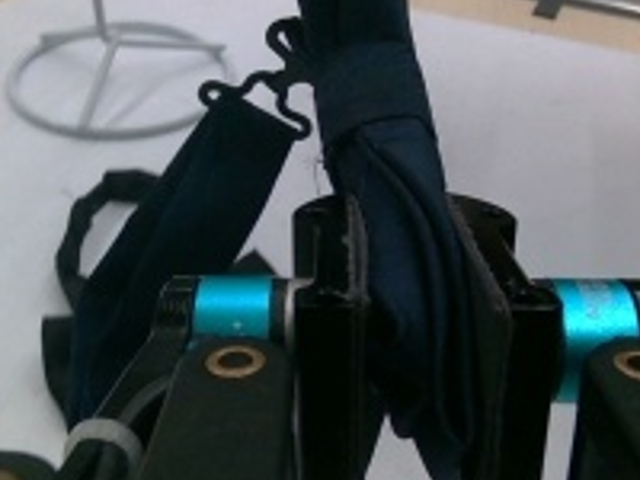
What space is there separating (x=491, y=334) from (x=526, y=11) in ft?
1.819

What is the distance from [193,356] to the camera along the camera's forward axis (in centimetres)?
7.3

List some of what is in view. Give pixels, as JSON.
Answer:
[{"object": "navy bow tie", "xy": [404, 235]}]

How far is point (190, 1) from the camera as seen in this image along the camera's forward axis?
20.77 inches

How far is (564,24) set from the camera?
558 mm

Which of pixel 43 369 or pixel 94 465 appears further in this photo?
pixel 43 369

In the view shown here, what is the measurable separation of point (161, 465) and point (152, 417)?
0.051ft

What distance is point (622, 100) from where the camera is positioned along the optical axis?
18.51 inches

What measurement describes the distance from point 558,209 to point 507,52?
17.8 centimetres

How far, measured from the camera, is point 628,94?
1.561 feet

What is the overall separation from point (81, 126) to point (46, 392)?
173 millimetres

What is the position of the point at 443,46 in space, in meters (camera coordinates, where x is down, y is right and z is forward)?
(-0.142, 0.090, 0.503)

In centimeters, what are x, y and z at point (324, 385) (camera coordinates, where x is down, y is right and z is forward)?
(1.7, 0.1, 8.1)

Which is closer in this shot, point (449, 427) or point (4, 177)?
point (449, 427)

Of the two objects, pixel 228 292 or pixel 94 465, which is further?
pixel 228 292

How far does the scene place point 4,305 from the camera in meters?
0.297

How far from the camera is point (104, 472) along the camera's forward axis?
0.062 metres

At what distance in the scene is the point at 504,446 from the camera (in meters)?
0.080
